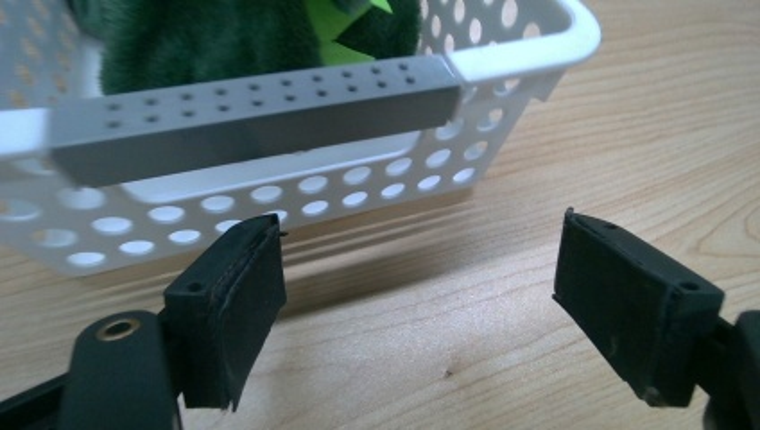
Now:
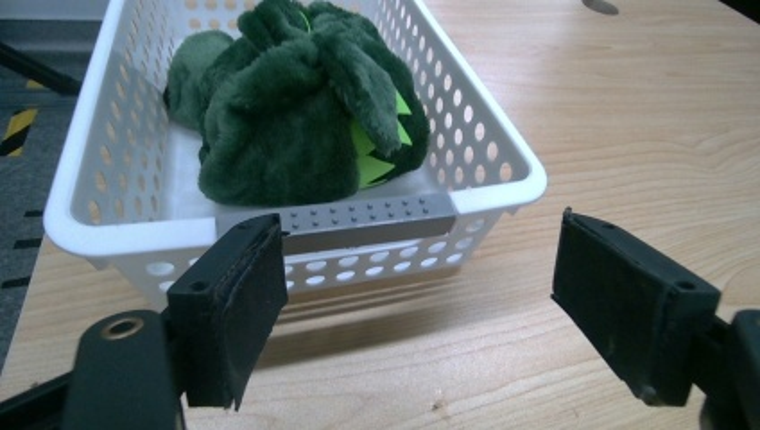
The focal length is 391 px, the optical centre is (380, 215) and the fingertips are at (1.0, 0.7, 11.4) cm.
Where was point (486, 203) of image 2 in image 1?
[510, 64]
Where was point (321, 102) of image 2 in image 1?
out of view
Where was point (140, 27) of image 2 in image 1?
out of view
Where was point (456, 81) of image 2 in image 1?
out of view
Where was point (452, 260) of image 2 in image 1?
[460, 179]
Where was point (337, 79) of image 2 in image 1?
out of view
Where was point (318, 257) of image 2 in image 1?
[269, 180]
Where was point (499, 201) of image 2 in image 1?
[530, 61]
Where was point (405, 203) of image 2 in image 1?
[377, 70]
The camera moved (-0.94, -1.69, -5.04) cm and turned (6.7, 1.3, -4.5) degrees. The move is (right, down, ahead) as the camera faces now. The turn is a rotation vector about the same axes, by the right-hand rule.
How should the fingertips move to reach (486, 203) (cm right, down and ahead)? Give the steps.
Same point in image 1: (510, 64)
Lens distortion: small
Without the rotation = (510, 64) rotated by (-6.7, -1.3, 4.5) degrees = (505, 125)
Shift in y = 125 − 203 = -78 px
Pixels from centre = 125 − 215 = -90 px
Depth = (focal length × move down − pixels from centre × move ahead) ÷ shift = (391 × (-1.69) − (-90) × (-5.04)) ÷ (-78) = (-660.79 − 453.6) ÷ (-78) = -1114.39 ÷ (-78) = 14.3 cm
Right of the camera = (x − centre x) × depth ÷ focal length = (486 − 380) × 14.3 ÷ 391 = 3.9 cm
Down from the camera = (y − centre y) × depth ÷ focal length = (203 − 215) × 14.3 ÷ 391 = -0.4 cm
From the fingertips = (right, down, depth) − fingertips = (3.9, -0.4, 14.3) − (1.0, 0.7, 11.4) = (2.9, -1.1, 2.9) cm
Between the fingers? no
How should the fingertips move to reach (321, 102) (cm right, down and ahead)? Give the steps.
Same point in image 1: out of view, so can't triangulate
Depth by eye ≈ 17.6 cm
Right of the camera = (x − centre x) × depth ÷ focal length = (321 − 380) × 17.6 ÷ 391 = -2.7 cm
Down from the camera = (y − centre y) × depth ÷ focal length = (102 − 215) × 17.6 ÷ 391 = -5.1 cm
From the fingertips = (right, down, depth) − fingertips = (-2.7, -5.1, 17.6) − (1.0, 0.7, 11.4) = (-3.7, -5.8, 6.2) cm
Between the fingers? no
